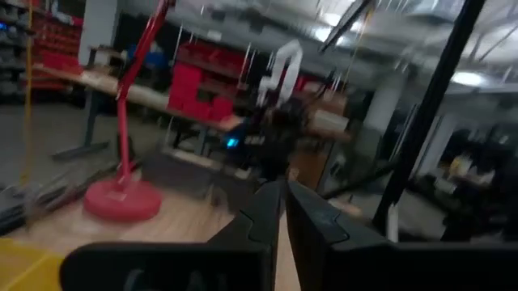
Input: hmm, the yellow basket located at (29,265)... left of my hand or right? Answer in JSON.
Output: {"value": "left"}
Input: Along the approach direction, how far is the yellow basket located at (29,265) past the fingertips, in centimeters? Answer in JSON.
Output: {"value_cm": 13.9}
